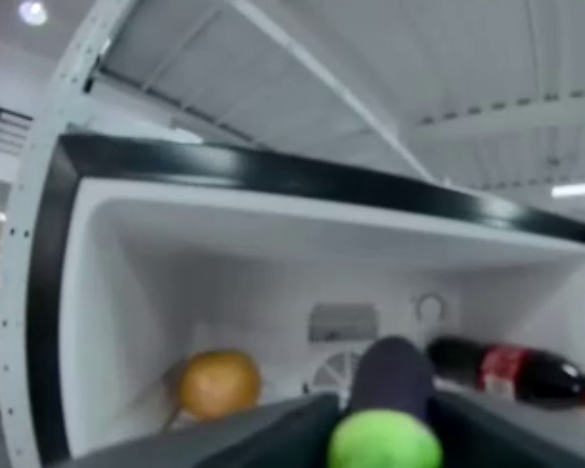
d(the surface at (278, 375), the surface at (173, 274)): 16 cm.
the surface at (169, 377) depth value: 23 cm.
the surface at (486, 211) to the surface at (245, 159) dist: 14 cm.
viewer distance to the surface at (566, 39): 113 cm.
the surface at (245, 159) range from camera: 14 cm.
